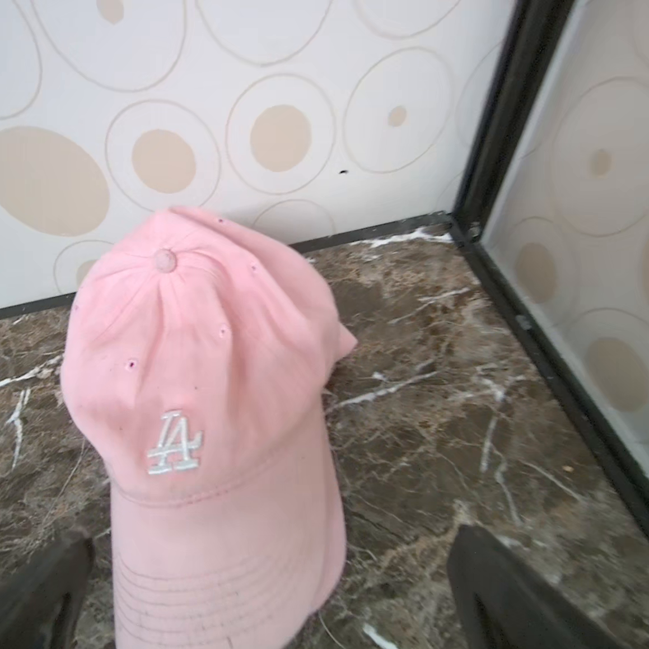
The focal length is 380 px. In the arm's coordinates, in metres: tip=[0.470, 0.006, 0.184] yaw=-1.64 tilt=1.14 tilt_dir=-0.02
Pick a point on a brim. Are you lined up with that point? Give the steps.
Brim: pixel (220, 581)
Where the gripper would land if it went straight down: (302, 602)
Error right in the picture ≈ -0.040 m
Error up in the picture ≈ 0.006 m
Picture right, in the arm's axes = (cos(yaw), sin(yaw)) = (cos(-1.64), sin(-1.64)) = (-0.069, -0.998)
Picture up, in the arm's axes = (-sin(yaw), cos(yaw)) = (0.998, -0.069)
Move = error right × picture right + error up × picture up = -0.040 × (-0.069, -0.998) + 0.006 × (0.998, -0.069) = (0.009, 0.040) m
Target = tip + move = (0.470, 0.006) + (0.009, 0.040) = (0.479, 0.046) m
Length of the move = √(0.009² + 0.040²) = 0.041 m
Lined up (within 0.02 m)? 0.041 ≥ 0.02, so no
